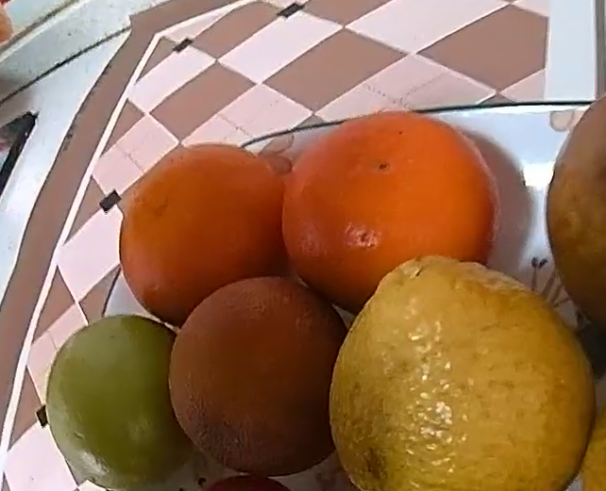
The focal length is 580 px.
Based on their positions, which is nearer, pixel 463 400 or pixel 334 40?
pixel 463 400

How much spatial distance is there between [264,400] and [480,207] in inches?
2.93

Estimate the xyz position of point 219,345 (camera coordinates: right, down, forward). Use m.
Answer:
(-0.021, 0.025, 0.146)

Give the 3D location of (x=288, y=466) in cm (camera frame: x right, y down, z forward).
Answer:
(-0.5, 5.7, 14.5)

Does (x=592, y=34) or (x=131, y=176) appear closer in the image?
(x=592, y=34)

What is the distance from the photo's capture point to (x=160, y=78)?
1.188 ft

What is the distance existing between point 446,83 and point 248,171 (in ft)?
0.321

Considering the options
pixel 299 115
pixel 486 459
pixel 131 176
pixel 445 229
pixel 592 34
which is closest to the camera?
pixel 486 459

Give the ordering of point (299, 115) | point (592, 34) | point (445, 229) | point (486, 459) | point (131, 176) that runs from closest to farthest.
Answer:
point (486, 459)
point (445, 229)
point (592, 34)
point (299, 115)
point (131, 176)

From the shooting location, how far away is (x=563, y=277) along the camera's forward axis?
0.130 metres

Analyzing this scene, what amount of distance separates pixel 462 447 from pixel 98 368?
115 millimetres

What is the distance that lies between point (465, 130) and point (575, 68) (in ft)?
0.218

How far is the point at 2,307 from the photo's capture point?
1.136 feet

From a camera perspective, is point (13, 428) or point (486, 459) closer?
point (486, 459)

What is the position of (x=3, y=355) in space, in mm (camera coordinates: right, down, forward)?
(-186, 54, 322)

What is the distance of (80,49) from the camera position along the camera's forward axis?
474 millimetres

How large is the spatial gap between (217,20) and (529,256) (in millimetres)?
278

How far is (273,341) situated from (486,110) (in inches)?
4.02

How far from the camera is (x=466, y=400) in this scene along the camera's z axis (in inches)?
3.98

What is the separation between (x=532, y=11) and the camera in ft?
0.768

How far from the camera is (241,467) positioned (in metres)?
0.145

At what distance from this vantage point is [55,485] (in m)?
0.248

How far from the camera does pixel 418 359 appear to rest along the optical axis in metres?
0.106
